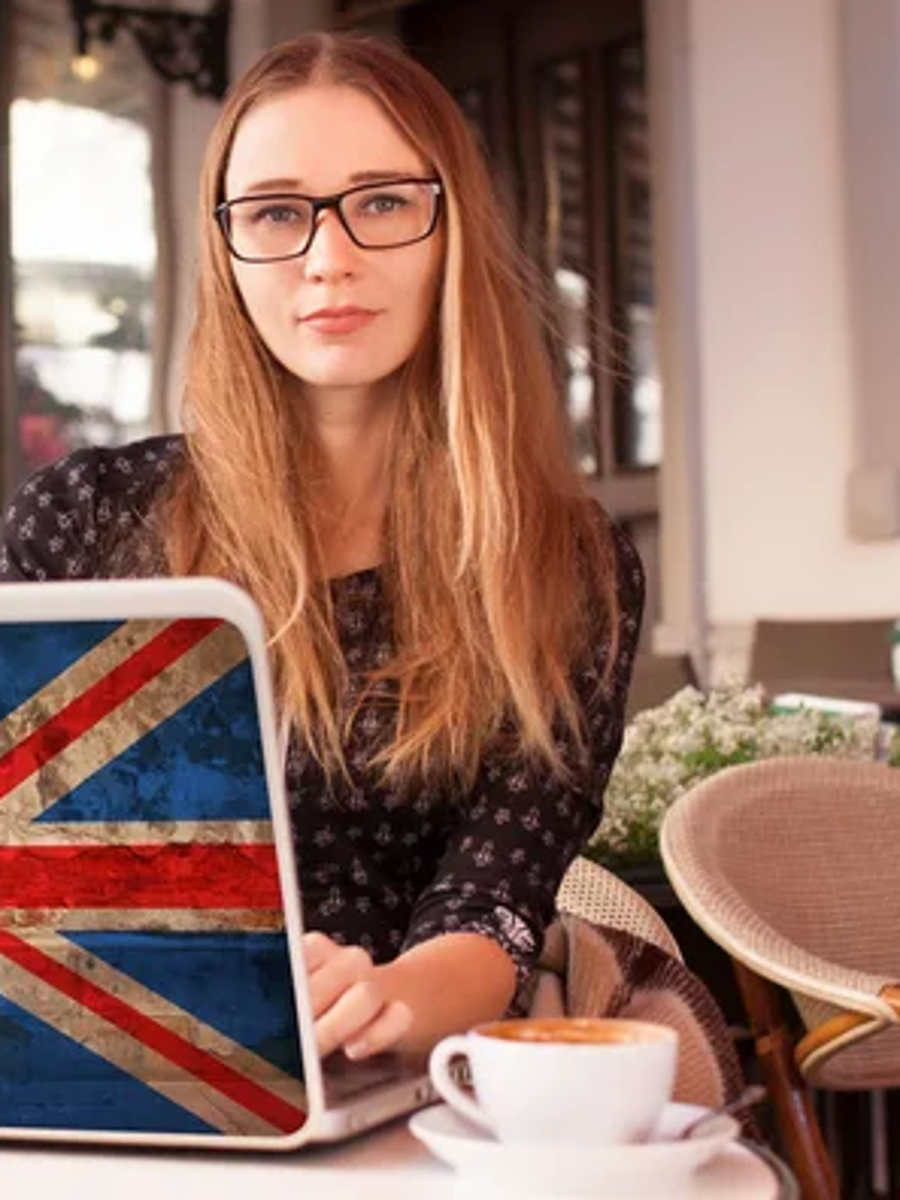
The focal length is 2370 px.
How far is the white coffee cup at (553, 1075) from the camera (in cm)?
85.9
